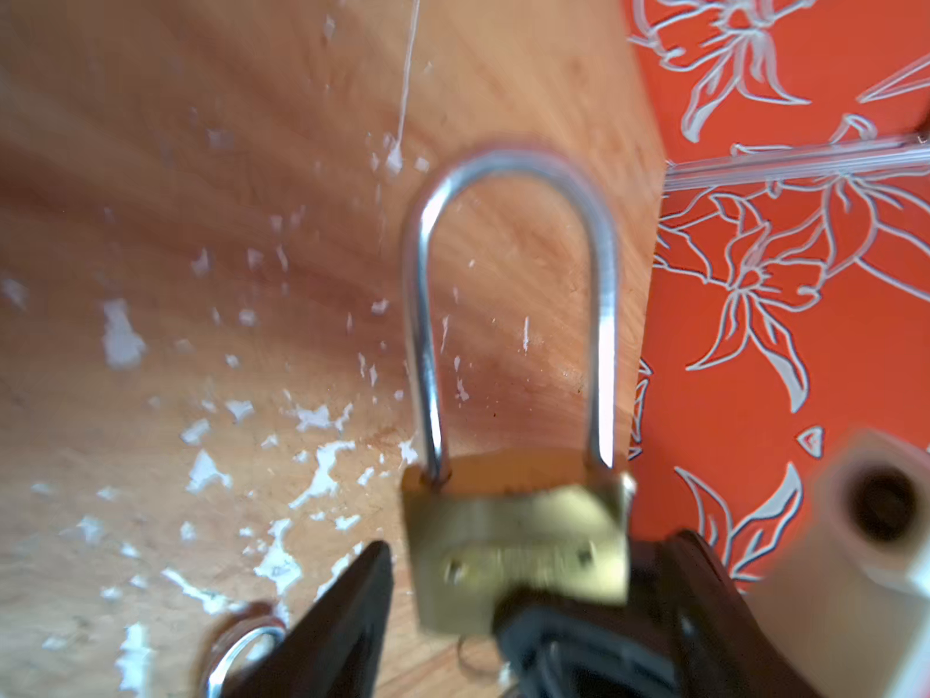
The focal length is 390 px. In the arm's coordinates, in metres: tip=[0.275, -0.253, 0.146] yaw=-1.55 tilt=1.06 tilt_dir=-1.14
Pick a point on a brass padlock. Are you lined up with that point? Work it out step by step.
Brass padlock: at (517, 542)
Going straight down, the gripper lands at: (509, 558)
Gap right in the picture ~ 0.001 m
Gap up in the picture ~ 0.003 m
Picture right, in the arm's axes = (cos(yaw), sin(yaw)) = (cos(-1.55), sin(-1.55)) = (0.021, -1.000)
Picture up, in the arm's axes = (-sin(yaw), cos(yaw)) = (1.000, 0.021)
Move = gap right * picture right + gap up * picture up = 0.001 * (0.021, -1.000) + 0.003 * (1.000, 0.021) = (0.003, -0.001) m
Target = tip + move = (0.275, -0.253) + (0.003, -0.001) = (0.278, -0.254) m
Length of the move = sqrt(0.003**2 + (-0.001)**2) = 0.003 m
Lined up (within 0.02 m)? 0.003 < 0.02, so yes
